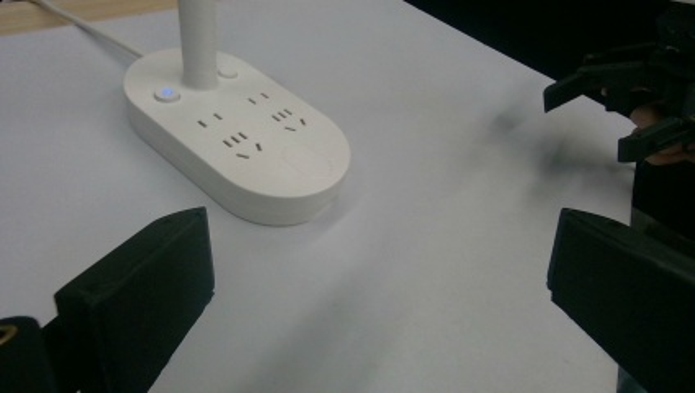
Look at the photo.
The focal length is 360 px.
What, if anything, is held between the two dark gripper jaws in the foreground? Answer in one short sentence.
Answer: The gripper isn't holding anything.
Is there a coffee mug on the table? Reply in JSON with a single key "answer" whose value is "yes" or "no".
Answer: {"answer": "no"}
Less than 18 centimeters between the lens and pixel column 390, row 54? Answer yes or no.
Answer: no
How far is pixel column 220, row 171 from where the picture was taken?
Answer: 21.2 centimeters
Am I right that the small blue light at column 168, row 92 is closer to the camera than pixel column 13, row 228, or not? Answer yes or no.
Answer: no
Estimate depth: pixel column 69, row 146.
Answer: 23.2 centimeters
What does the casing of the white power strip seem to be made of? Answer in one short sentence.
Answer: It seems to be made of plastic.
